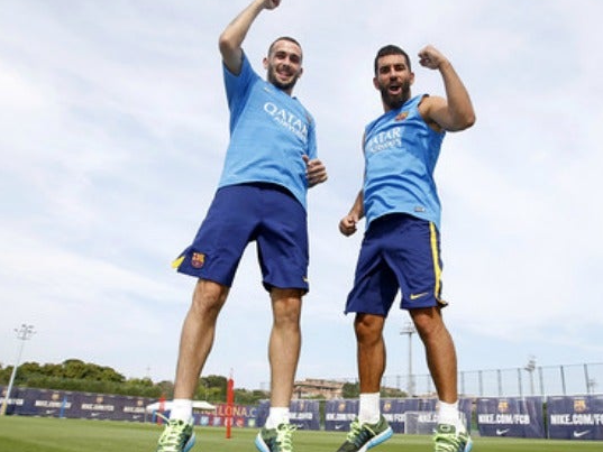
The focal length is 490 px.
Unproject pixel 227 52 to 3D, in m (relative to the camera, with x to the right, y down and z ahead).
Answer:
(-0.40, -0.95, 2.70)

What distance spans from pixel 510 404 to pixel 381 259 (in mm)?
23984

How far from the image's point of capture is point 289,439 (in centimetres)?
225

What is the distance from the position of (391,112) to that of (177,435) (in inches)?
90.8

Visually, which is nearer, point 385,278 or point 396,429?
point 385,278

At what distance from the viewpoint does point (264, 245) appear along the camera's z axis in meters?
2.58

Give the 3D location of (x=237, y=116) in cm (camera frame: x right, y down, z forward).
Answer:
(-38, -65, 291)

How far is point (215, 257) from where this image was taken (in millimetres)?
2406

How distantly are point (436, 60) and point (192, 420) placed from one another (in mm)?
2242

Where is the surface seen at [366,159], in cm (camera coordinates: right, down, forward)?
(44, -44, 326)

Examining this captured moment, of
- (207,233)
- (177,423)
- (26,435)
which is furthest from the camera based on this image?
(26,435)

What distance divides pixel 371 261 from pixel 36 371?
6350 cm

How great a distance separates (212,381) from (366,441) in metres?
77.4

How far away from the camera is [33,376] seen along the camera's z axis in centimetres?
3701

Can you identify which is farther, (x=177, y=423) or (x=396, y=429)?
(x=396, y=429)

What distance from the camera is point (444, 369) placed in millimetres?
2504

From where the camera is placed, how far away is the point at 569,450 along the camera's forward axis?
9006 mm

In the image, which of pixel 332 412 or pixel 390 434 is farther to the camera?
pixel 332 412

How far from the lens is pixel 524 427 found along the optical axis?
22.2 m

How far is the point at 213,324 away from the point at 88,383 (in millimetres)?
39312

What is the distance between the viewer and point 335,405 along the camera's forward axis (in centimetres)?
3012

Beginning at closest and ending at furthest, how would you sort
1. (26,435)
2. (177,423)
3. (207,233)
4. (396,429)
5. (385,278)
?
1. (177,423)
2. (207,233)
3. (385,278)
4. (26,435)
5. (396,429)

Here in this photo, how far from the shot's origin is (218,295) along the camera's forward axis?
240 cm
